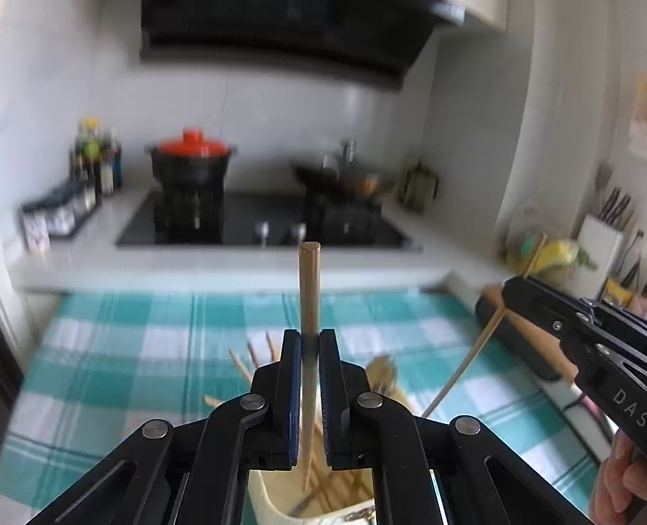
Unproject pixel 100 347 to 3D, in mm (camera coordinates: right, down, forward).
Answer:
(-353, 138, 400)

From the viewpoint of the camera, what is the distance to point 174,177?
0.694 meters

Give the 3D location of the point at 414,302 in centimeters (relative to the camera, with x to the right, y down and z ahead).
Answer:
(20.9, 9.0, 69.7)

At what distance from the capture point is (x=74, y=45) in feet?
1.684

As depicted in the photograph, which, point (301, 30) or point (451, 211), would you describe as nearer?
point (301, 30)

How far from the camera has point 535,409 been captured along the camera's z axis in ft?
1.425

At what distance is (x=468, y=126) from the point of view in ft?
3.064

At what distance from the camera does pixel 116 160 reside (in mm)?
819

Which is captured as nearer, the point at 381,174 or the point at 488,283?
the point at 488,283

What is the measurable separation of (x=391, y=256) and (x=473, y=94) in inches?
26.60

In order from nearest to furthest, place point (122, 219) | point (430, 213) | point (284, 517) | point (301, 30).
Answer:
point (284, 517) → point (122, 219) → point (301, 30) → point (430, 213)

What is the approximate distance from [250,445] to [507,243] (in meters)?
1.001

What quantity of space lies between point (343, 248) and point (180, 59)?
0.782 metres

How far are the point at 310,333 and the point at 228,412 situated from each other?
5.1 centimetres

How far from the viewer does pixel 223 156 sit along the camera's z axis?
2.398ft

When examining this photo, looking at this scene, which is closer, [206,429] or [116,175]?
[206,429]

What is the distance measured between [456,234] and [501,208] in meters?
0.217

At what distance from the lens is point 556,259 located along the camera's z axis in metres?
0.702

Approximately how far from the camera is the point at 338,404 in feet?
0.273

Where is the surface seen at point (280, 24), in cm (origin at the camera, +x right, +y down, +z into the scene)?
(-11.3, -68.9, 71.8)

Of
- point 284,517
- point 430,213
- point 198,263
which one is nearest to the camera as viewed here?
point 284,517

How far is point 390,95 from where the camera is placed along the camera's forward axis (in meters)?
1.073

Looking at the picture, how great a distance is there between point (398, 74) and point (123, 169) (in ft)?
3.322
